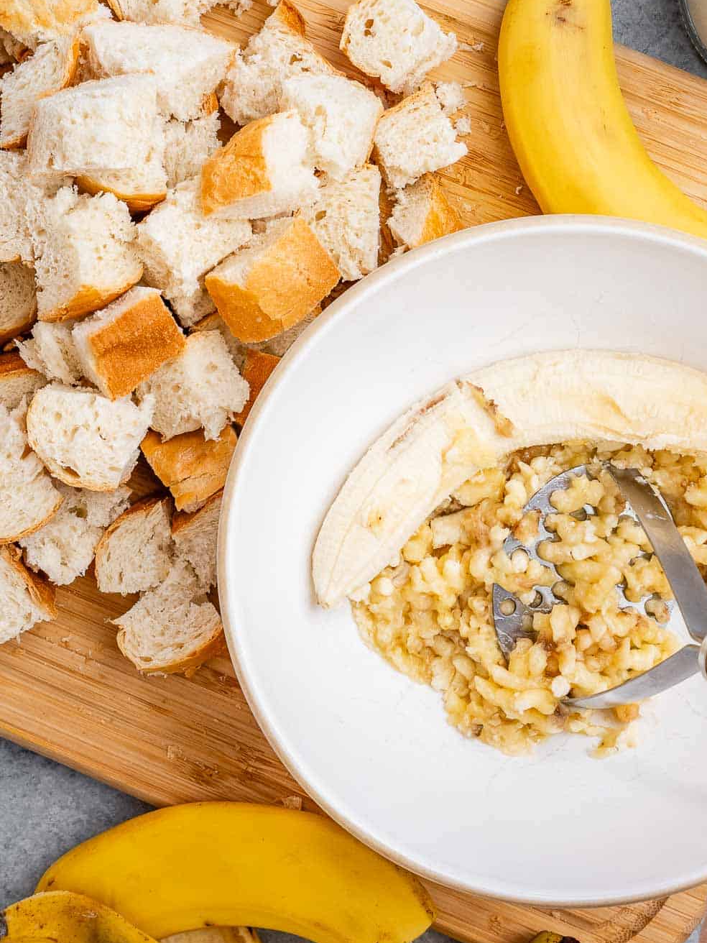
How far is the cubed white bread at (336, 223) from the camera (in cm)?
68.5
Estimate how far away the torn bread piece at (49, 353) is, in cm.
68.5
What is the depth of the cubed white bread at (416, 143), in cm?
68.4
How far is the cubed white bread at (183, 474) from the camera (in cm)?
69.5
